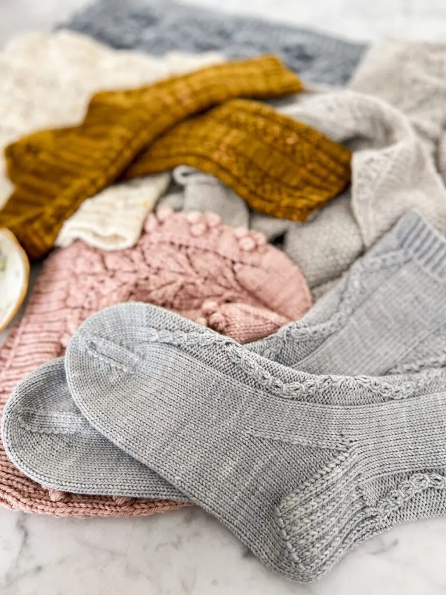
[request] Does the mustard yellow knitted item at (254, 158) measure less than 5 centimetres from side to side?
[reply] No.
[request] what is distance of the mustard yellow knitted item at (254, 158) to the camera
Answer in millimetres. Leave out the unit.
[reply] 721
